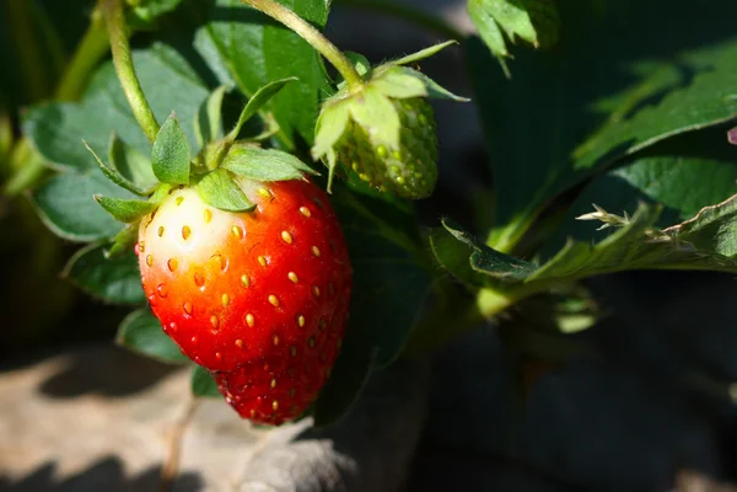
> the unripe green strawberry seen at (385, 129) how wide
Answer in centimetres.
1.9 centimetres
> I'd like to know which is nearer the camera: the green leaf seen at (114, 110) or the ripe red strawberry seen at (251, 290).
The ripe red strawberry
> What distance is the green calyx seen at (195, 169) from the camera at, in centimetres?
23.3 centimetres
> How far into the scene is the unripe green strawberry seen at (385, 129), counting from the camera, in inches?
8.8 inches
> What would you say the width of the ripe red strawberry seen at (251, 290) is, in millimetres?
32 millimetres
